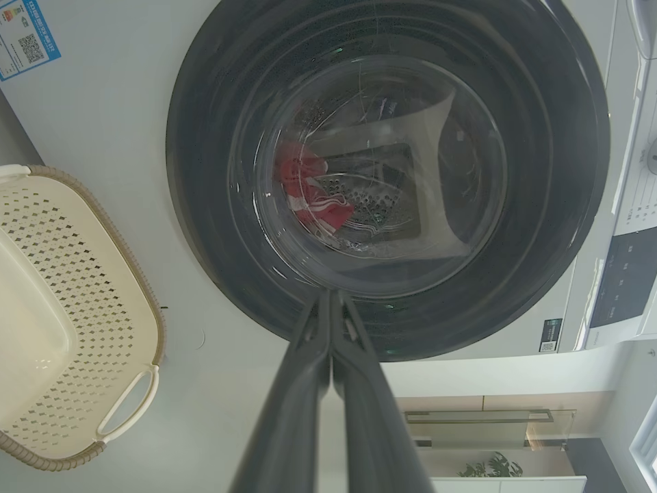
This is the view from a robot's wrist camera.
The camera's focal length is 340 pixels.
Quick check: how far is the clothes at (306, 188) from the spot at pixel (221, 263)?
Around 15.1 cm.

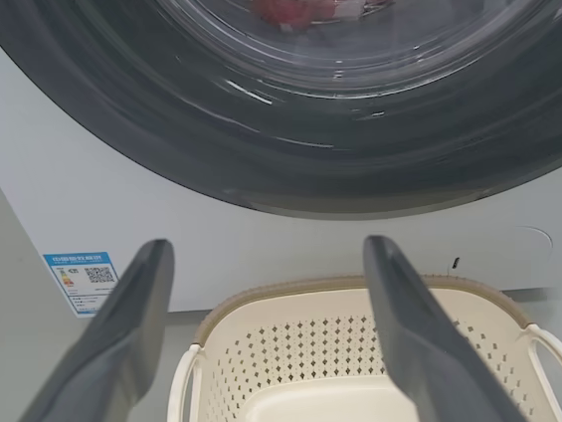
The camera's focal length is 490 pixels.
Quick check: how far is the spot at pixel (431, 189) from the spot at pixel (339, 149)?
Around 7.8 cm.

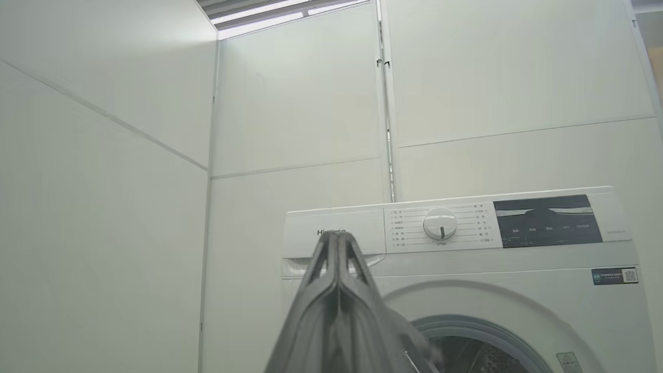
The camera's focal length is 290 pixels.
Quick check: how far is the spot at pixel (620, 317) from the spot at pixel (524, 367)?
Around 15.1 cm.

